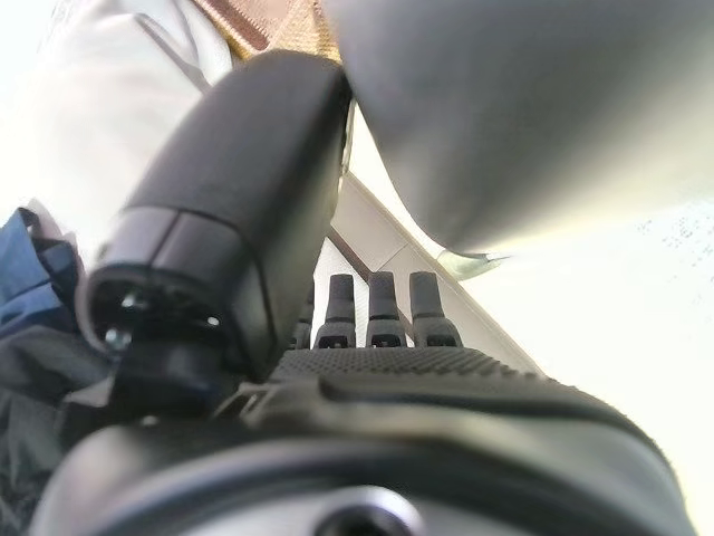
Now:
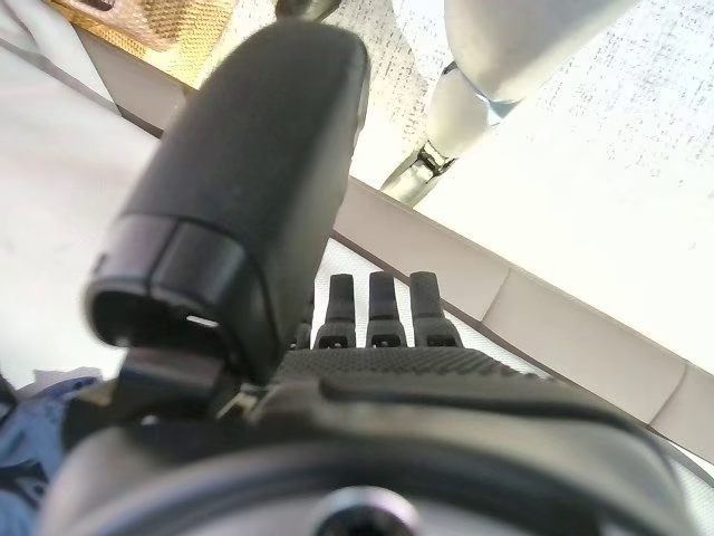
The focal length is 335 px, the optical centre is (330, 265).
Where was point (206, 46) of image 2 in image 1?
hidden
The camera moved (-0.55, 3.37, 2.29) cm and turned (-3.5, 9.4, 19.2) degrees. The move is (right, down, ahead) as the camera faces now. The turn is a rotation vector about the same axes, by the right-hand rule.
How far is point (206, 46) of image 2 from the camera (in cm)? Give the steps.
Match in image 1: hidden, so can't triangulate
Depth ≈ 60.7 cm
